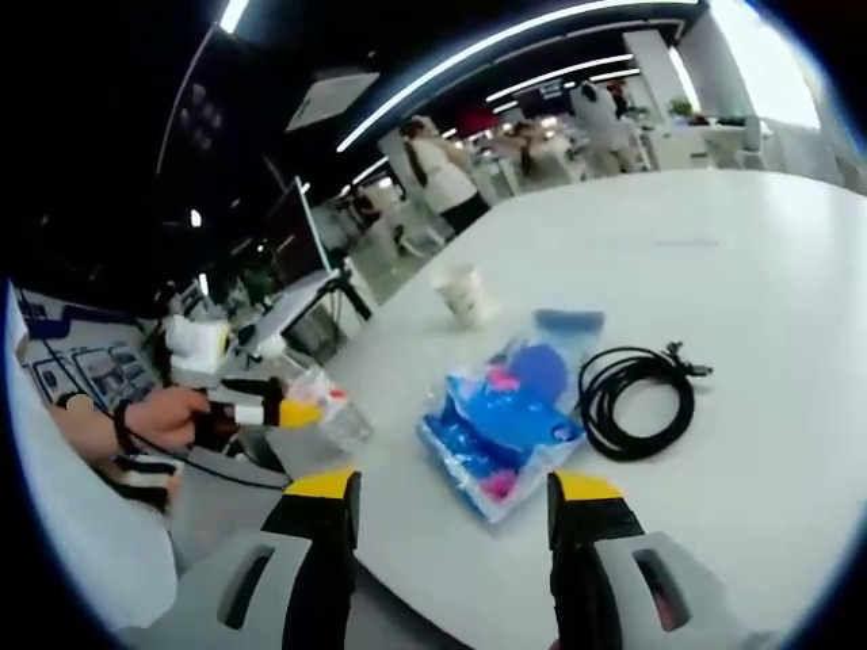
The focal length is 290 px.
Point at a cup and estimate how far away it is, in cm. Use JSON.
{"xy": [458, 285], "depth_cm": 39.2}
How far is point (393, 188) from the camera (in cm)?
385.3
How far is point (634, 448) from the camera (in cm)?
17.4
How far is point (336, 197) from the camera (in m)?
4.123
